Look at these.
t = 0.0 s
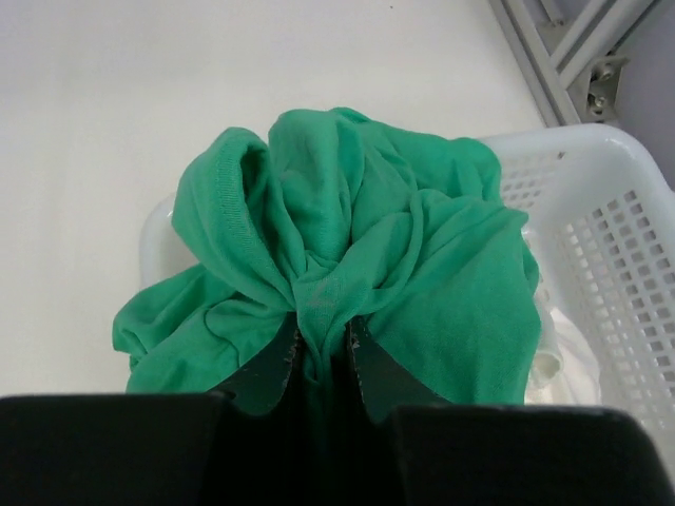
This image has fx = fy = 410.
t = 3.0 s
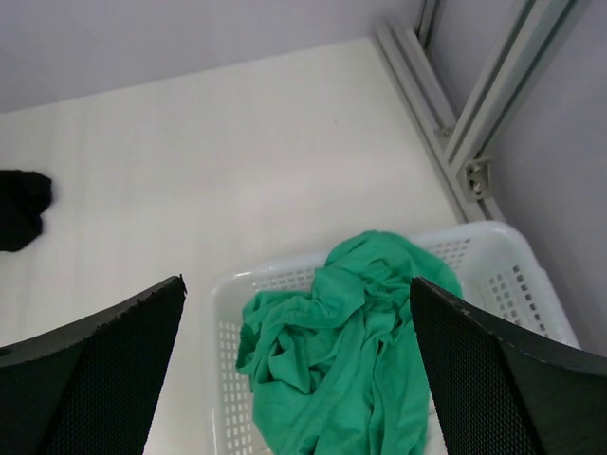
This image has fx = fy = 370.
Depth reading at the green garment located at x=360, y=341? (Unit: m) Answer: 0.338
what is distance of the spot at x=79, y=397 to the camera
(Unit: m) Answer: 0.078
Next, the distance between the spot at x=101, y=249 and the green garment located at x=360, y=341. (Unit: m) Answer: 0.408
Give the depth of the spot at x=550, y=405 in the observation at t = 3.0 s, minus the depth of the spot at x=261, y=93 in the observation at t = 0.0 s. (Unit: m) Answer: -0.348
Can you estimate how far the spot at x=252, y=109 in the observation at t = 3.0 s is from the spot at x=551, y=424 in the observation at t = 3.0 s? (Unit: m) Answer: 0.616
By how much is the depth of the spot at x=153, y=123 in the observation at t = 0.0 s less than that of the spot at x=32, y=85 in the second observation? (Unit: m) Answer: 0.227
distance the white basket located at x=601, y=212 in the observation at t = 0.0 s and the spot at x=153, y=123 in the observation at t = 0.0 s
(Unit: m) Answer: 0.400
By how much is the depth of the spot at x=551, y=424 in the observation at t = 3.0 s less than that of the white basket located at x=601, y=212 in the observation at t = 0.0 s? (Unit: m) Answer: 0.249
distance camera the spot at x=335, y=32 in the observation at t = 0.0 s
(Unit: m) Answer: 0.445
